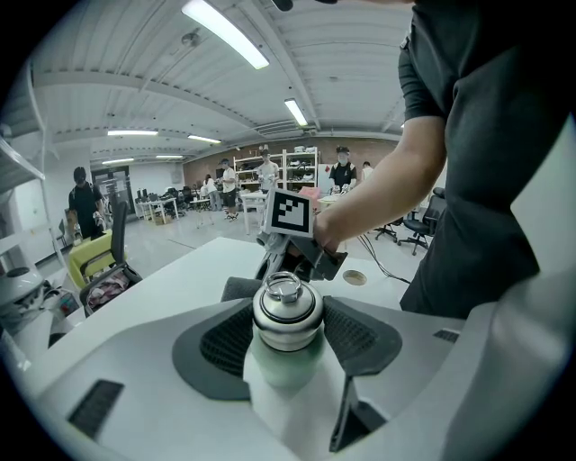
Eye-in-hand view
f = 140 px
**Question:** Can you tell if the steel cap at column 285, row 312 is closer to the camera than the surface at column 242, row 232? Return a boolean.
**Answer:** True

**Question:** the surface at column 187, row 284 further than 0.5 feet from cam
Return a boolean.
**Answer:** True

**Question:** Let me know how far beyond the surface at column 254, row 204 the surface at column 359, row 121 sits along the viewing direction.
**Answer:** 1.5 feet farther.

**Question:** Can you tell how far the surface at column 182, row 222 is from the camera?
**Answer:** Around 11.4 feet.

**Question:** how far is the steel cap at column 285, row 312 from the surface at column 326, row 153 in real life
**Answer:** 15.0 feet or so.

